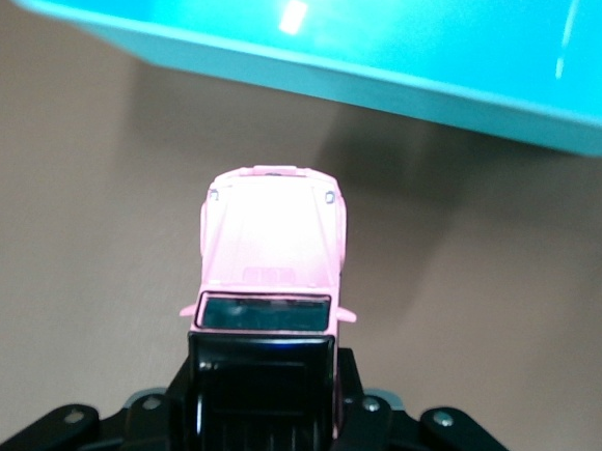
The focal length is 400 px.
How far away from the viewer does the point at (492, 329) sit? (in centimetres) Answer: About 26.8 centimetres.
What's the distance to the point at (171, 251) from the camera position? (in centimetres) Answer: About 27.2 centimetres.
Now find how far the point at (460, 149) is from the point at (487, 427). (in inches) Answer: About 7.5 inches.
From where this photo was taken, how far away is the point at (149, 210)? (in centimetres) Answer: About 27.0 centimetres.
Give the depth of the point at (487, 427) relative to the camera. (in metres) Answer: About 0.274 metres.
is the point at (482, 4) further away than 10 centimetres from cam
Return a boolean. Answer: True
